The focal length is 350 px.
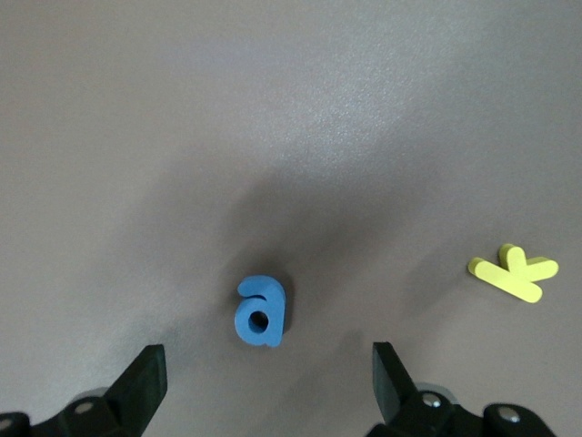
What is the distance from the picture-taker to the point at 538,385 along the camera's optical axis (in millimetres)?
173

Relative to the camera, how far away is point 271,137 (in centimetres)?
16.5

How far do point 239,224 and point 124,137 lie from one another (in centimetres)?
6.9

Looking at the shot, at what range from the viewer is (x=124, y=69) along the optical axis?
16.4cm

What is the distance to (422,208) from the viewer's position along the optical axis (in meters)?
0.17

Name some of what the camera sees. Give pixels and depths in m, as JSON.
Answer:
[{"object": "yellow letter", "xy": [514, 269], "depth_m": 0.159}]

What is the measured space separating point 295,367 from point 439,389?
0.07 meters

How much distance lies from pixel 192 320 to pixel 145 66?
125mm

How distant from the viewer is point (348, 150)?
163 mm

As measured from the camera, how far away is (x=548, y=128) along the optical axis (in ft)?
0.52

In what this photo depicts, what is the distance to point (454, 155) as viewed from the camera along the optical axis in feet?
0.53

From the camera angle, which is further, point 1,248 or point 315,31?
point 1,248

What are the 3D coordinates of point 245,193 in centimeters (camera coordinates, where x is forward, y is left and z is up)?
(16.9, 2.3, 1.3)

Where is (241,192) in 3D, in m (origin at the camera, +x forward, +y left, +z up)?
(0.169, 0.025, 0.013)

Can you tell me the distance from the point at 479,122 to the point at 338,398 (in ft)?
0.49

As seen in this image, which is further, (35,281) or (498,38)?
(35,281)

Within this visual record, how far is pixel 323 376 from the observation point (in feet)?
0.58
